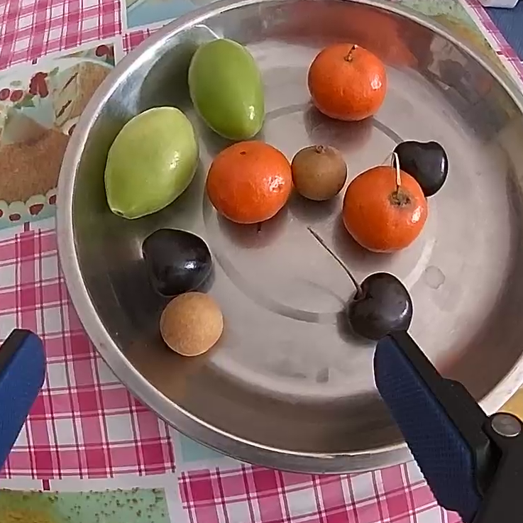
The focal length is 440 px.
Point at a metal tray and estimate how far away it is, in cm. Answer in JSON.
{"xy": [479, 154], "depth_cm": 19.4}
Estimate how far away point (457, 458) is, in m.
0.06
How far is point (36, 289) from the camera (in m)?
0.20
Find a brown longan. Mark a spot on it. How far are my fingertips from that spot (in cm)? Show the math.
Where the fingertips would meet: pixel (210, 334), depth ≈ 12.9 cm
Brown longan: pixel (319, 172), depth ≈ 18.1 cm
Ahead = object depth − fingertip depth = 18.1 − 12.9 = 5.2 cm
Right of the fingertips ≈ 4.7 cm
Down from the fingertips ≈ -5.5 cm
Distance = √(ahead² + right² + down²) = √(5.2² + 4.7² + (-5.5)²) = 8.9 cm
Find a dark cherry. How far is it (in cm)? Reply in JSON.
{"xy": [380, 304], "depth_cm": 15.9}
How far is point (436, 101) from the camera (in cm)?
20.9
